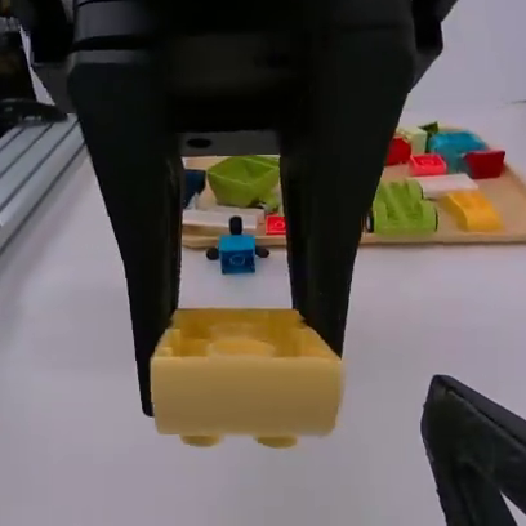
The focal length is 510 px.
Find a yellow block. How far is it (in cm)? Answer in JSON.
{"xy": [248, 396], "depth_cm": 8.4}
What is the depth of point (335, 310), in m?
0.11
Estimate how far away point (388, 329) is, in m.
0.39
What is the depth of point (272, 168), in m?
0.54
